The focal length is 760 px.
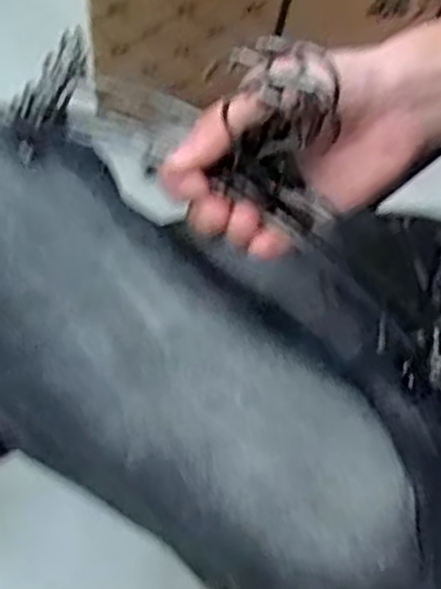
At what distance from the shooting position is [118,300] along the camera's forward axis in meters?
0.390

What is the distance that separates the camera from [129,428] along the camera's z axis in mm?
380

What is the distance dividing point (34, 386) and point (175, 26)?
613mm

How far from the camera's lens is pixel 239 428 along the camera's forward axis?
0.386m

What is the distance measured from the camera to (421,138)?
39.3 cm

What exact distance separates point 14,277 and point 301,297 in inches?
7.03

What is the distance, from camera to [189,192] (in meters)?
0.362

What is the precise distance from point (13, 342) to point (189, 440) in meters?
0.107

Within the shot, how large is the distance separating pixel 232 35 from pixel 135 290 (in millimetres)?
591

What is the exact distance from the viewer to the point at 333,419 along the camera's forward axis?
397mm

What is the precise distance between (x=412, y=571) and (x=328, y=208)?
0.598 feet

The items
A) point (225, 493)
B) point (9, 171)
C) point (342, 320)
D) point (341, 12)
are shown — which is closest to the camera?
point (225, 493)

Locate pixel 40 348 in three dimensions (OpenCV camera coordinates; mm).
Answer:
(-94, 28, 386)

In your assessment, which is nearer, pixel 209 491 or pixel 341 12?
pixel 209 491

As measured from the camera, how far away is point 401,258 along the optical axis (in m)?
0.492

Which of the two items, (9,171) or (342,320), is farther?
(342,320)

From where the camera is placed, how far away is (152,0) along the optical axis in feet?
2.777

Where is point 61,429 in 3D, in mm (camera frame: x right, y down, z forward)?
(-87, 74, 406)

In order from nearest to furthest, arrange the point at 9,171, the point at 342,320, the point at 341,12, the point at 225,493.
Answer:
1. the point at 225,493
2. the point at 9,171
3. the point at 342,320
4. the point at 341,12

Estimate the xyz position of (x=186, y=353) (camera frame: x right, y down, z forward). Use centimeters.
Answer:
(-1.8, 3.1, 39.3)

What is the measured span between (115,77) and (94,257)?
617mm

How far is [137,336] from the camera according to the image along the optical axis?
1.264 feet

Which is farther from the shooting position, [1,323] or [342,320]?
[342,320]
